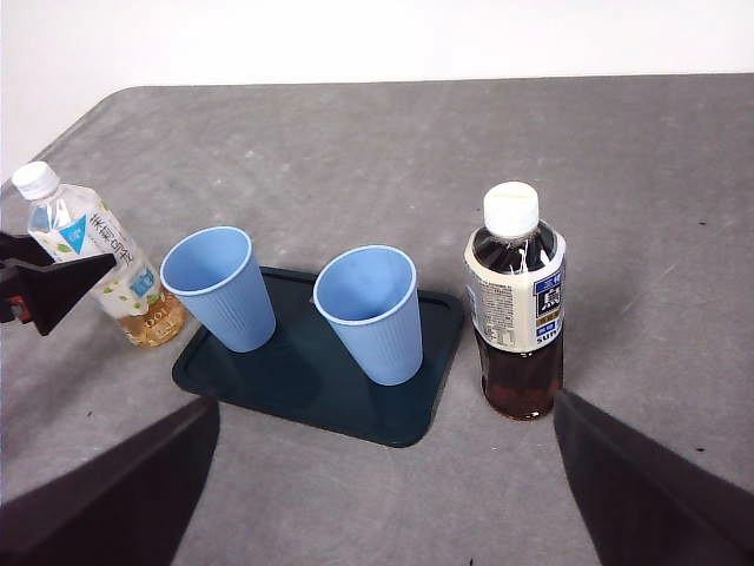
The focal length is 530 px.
the on-screen vertical direction for getting the bottle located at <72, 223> to the tray located at <302, 377> is down
Horizontal side of the fingertips where the tray located at <302, 377> appears: left
Horizontal move in the image needed to bring the bottle to the tray located at <302, 377>: right.
